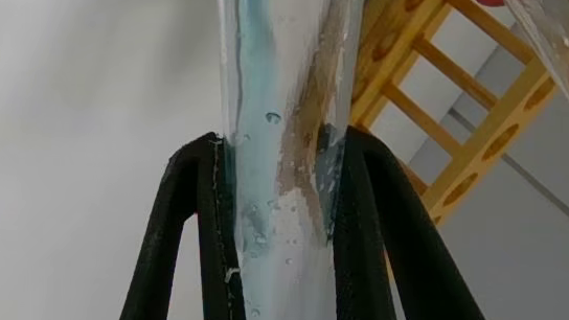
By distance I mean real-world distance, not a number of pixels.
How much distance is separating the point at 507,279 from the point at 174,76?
0.364 meters

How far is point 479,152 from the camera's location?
0.990 ft

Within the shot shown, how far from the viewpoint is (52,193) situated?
0.260m

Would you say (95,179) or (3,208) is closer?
(3,208)

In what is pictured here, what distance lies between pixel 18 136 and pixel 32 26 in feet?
0.146

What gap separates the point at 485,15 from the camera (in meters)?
0.340

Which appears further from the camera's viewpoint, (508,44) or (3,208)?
(508,44)

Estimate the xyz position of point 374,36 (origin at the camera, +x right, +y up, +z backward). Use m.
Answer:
(0.042, 0.058, -0.328)

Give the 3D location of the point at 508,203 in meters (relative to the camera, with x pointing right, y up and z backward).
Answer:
(0.166, -0.033, -0.524)

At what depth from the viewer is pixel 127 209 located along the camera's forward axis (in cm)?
31.0

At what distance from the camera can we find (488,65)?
0.517 m

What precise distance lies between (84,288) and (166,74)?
13.5 cm

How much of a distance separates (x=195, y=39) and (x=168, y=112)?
0.037 metres

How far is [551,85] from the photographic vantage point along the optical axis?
299mm

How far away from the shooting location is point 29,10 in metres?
0.190

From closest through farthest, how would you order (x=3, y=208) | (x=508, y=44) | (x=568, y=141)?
(x=3, y=208)
(x=508, y=44)
(x=568, y=141)

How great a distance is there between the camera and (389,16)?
323 mm

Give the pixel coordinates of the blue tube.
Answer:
[281,111]
